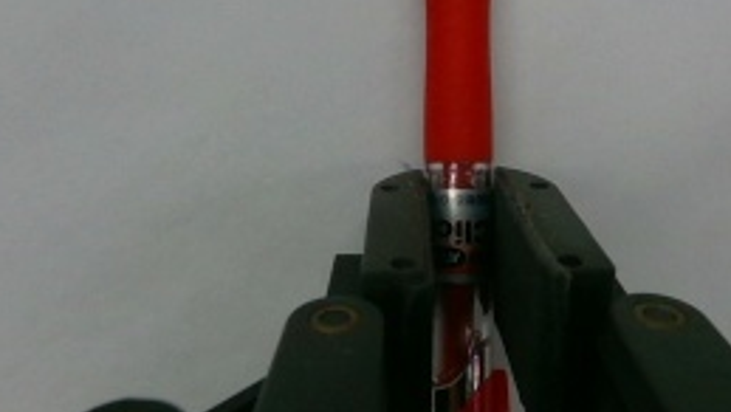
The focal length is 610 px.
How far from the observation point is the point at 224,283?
0.115 metres

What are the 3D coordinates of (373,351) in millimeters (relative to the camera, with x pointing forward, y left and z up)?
(62, -1, -14)

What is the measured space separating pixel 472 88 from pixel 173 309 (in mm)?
68

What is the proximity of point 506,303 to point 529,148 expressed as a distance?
0.121ft

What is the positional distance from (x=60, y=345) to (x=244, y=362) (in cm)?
3.4

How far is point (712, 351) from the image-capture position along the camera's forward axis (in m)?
0.061

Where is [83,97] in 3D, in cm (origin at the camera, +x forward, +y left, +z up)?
(11.6, 5.2, 2.0)

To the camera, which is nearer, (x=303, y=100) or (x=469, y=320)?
(x=469, y=320)

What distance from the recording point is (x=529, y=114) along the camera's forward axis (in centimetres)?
10.9

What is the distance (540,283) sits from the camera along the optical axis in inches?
2.73

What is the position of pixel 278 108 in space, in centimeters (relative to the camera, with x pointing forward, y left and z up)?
(11.3, 1.6, 1.8)

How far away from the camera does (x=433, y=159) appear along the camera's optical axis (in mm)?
90

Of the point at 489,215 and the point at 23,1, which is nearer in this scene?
the point at 489,215

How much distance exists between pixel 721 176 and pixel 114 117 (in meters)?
0.112

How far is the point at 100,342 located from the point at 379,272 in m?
0.072

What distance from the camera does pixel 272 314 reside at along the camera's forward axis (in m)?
0.115

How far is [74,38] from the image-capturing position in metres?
0.116

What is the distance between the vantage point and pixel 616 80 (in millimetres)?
108

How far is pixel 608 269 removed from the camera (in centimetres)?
6.7

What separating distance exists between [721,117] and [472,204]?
55 mm

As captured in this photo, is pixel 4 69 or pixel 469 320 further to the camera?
pixel 4 69
